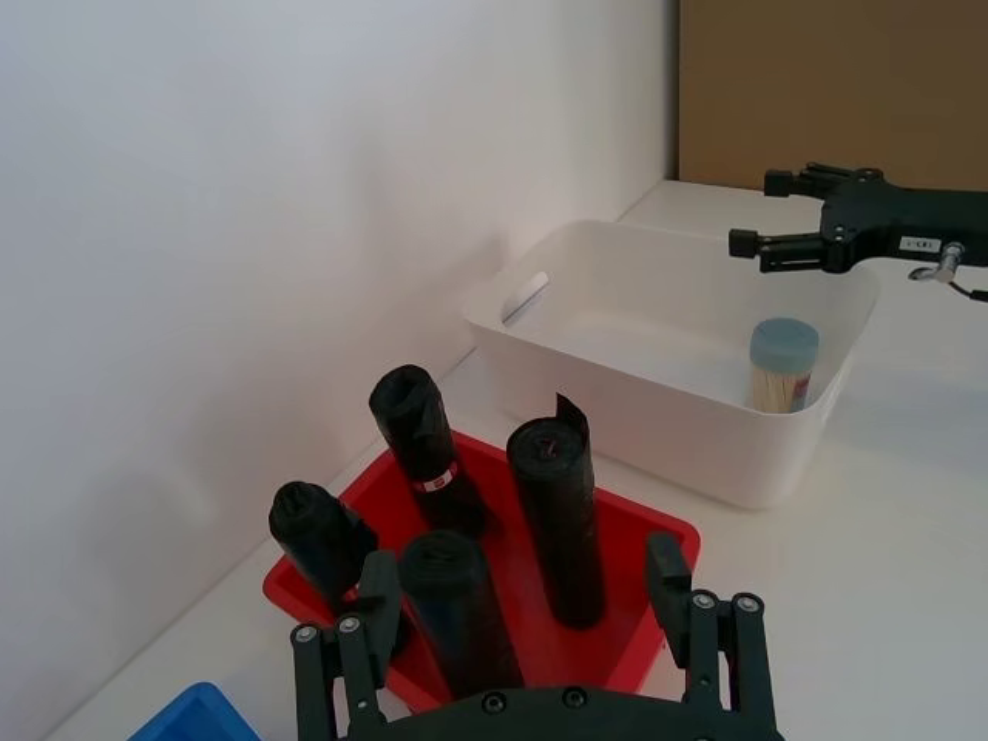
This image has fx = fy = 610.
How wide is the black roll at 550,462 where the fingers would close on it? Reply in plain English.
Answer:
38 millimeters
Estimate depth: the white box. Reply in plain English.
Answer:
It's about 652 millimeters away.
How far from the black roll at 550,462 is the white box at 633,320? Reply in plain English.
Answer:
Around 364 millimeters.
